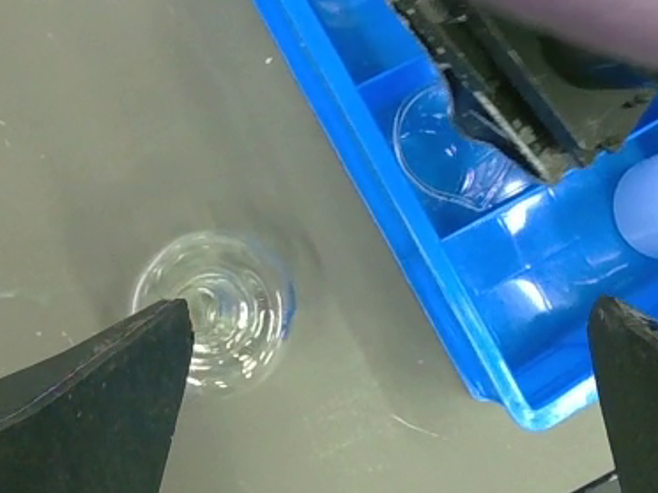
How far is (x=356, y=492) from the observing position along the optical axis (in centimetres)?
36.4

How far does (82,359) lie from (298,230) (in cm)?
26.9

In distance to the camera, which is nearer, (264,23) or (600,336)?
(600,336)

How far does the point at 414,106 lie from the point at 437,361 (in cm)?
14.1

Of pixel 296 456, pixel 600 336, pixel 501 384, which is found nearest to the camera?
pixel 600 336

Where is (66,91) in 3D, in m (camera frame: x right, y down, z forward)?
(-0.140, -0.083, 0.378)

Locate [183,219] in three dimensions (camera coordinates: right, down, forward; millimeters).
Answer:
(-77, -14, 374)

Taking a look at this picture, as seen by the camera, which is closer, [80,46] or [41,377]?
[41,377]

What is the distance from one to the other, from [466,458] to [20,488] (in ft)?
1.032

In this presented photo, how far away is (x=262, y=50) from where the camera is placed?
0.386 meters

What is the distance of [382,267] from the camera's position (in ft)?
1.237

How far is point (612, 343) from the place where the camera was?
12.9cm

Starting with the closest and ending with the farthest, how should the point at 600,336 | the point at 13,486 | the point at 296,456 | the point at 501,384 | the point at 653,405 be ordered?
the point at 13,486, the point at 653,405, the point at 600,336, the point at 501,384, the point at 296,456

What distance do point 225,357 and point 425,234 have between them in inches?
5.36

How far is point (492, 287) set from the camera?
37.4cm

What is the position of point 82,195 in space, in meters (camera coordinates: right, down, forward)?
(-0.129, -0.027, 0.372)

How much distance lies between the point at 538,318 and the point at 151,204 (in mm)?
218

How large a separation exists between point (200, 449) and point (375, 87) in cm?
20.4

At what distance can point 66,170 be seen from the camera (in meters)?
0.373

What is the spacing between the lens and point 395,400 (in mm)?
370

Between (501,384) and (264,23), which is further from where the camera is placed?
(264,23)

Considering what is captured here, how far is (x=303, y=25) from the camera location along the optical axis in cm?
30.0

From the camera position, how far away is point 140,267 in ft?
1.214
